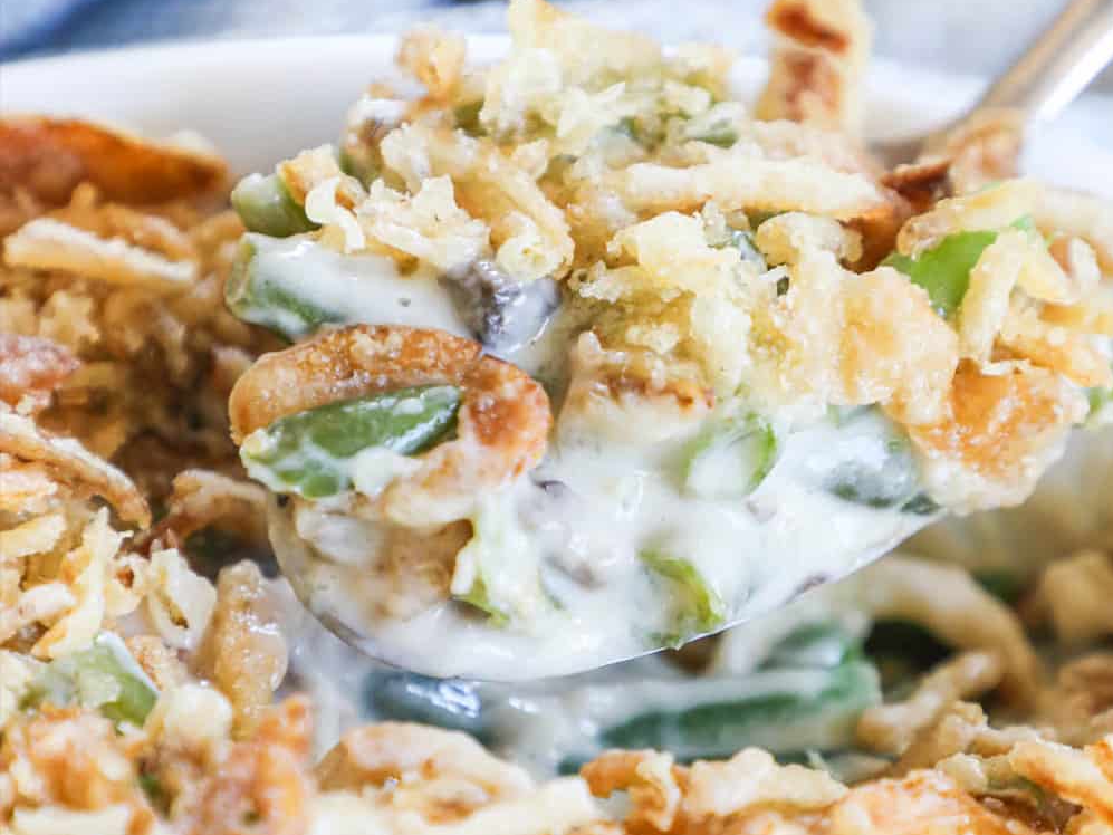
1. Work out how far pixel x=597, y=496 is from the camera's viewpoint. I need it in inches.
Its depth is about 10.2 in.
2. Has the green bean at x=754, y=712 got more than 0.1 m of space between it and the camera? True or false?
true
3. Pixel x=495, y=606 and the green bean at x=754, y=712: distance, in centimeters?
Roughly 4.2 cm.
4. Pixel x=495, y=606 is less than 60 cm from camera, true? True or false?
true
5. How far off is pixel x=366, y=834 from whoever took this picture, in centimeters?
22.2 cm, roughly.
